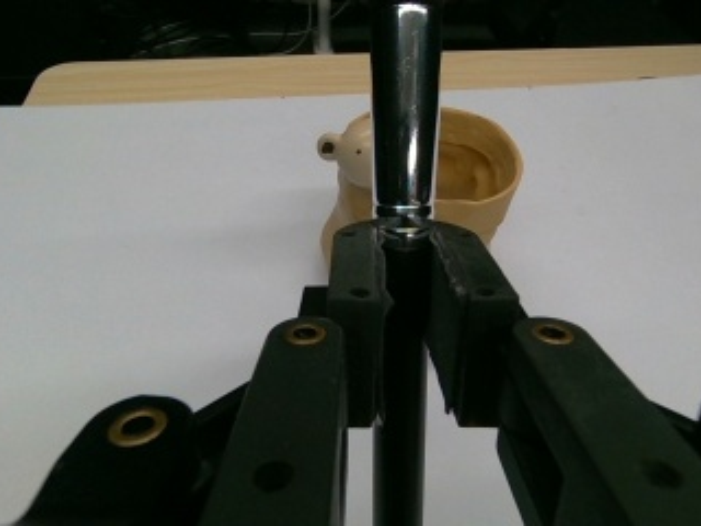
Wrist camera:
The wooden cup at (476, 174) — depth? It's roughly 23cm from the lens.
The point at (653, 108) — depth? It's roughly 36cm from the lens.
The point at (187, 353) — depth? It's roughly 22cm from the lens.
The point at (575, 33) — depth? It's roughly 87cm from the lens.
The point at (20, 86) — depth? It's roughly 136cm from the lens.
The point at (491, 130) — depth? It's roughly 21cm from the lens.
